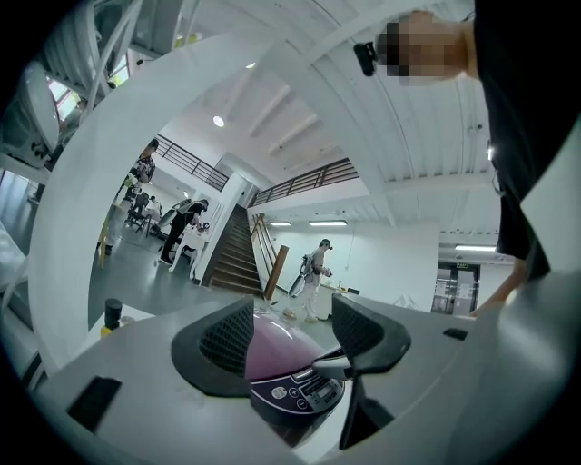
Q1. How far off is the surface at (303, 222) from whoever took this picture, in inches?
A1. Around 197.5 in

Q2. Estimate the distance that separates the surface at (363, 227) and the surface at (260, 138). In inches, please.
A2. Around 266.9 in

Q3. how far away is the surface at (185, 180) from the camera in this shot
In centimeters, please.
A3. Around 465.3 cm

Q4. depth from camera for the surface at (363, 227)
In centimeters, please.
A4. Around 330.8 cm

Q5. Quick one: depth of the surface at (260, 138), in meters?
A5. Around 6.394 m

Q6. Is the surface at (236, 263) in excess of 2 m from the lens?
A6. Yes

